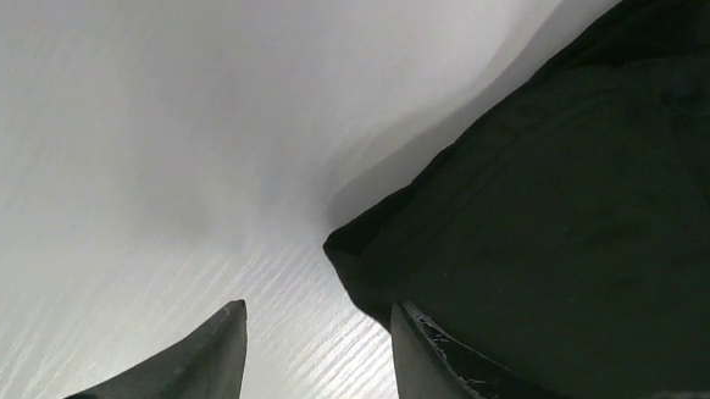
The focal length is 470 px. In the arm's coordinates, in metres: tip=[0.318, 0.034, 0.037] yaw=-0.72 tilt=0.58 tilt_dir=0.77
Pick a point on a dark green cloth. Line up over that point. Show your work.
Dark green cloth: pixel (552, 238)
Spot straight below the gripper: (311, 277)
Gap right in the image ≈ 0.091 m
Gap up in the image ≈ 0.013 m
Image right, in the arm's axes = (cos(yaw), sin(yaw)) = (cos(-0.72), sin(-0.72)) = (0.752, -0.659)
Image up, in the arm's axes = (-sin(yaw), cos(yaw)) = (0.659, 0.752)
Move = gap right × image right + gap up × image up = 0.091 × (0.752, -0.659) + 0.013 × (0.659, 0.752) = (0.077, -0.050) m
New position = tip + move = (0.318, 0.034) + (0.077, -0.050) = (0.395, -0.016) m
Length of the move = √(0.077² + (-0.050)²) = 0.092 m
Lined up already (within 0.02 m)? 0.092 ≥ 0.02, so no
